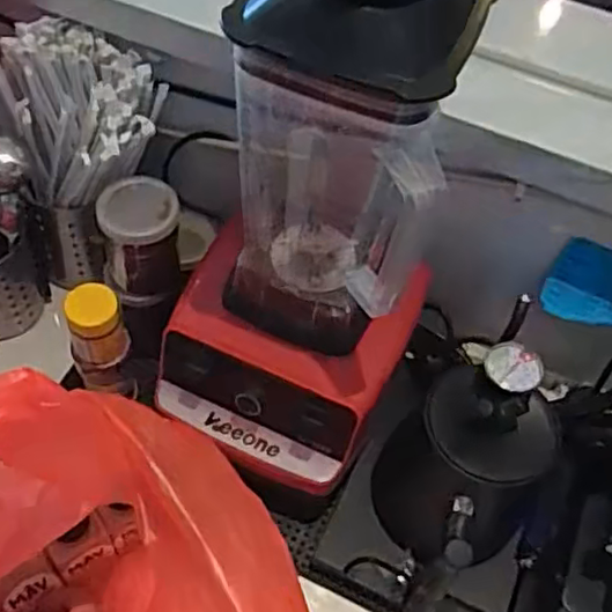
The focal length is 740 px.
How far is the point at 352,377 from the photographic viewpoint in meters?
0.59

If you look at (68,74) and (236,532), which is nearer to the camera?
(236,532)

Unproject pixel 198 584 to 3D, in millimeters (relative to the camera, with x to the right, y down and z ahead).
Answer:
(-64, 164, 426)

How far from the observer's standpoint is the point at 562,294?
2.188ft

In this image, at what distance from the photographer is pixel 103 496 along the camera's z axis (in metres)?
0.44

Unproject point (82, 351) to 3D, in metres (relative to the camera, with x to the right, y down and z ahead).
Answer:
(-0.199, 0.040, 0.641)

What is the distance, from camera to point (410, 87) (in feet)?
1.26

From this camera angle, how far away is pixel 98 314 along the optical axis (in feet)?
1.97

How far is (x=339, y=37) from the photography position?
387mm

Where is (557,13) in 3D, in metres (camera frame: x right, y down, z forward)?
(0.214, -0.251, 0.661)

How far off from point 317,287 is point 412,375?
9.32 inches

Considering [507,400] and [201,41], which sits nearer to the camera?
[507,400]

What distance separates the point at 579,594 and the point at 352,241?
313mm

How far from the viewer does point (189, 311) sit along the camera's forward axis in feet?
1.97

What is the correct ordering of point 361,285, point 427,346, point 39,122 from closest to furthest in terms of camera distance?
point 361,285 < point 39,122 < point 427,346

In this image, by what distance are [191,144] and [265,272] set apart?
0.713ft

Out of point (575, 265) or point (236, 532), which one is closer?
point (236, 532)

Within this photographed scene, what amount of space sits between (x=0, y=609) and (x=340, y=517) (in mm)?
300

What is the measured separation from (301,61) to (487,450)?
0.32 meters

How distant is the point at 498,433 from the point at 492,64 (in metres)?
0.29

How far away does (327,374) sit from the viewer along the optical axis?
595 mm

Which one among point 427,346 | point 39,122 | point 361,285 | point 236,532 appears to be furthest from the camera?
point 427,346

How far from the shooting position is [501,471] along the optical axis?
54.3cm
